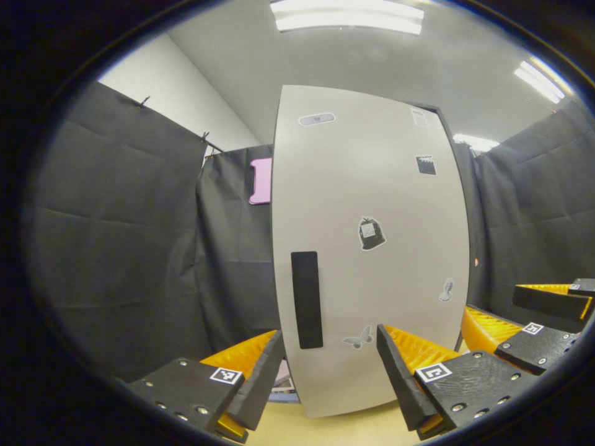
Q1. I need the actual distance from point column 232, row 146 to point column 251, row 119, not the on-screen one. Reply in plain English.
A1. The actual distance between point column 232, row 146 and point column 251, row 119 is close to 24.8 inches.

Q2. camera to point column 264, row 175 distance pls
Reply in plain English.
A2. Point column 264, row 175 is at a depth of 45.4 inches.

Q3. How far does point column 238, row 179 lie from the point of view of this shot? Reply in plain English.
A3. The range from the camera to point column 238, row 179 is 45.8 inches.

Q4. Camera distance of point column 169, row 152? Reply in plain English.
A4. In this image, the depth of point column 169, row 152 is roughly 35.9 inches.

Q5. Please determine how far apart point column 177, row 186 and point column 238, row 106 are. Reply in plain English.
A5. The 3D distance between point column 177, row 186 and point column 238, row 106 comes to 67.1 inches.

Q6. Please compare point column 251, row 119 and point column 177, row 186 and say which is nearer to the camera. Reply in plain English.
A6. In the comparison between point column 251, row 119 and point column 177, row 186, the closer to the camera is point column 177, row 186.

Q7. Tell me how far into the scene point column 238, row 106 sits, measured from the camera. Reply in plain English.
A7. Seen from the camera, point column 238, row 106 lies at a depth of 78.4 inches.

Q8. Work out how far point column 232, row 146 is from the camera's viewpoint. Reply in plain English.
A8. Point column 232, row 146 sits 80.6 inches from the camera.

